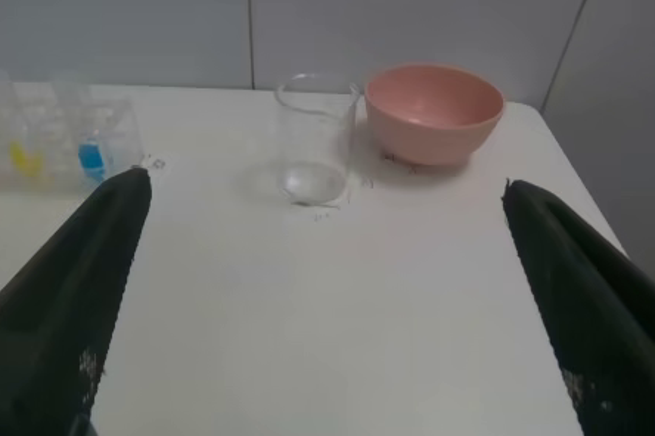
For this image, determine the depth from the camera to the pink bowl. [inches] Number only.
22.5
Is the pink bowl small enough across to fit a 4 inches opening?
Nope
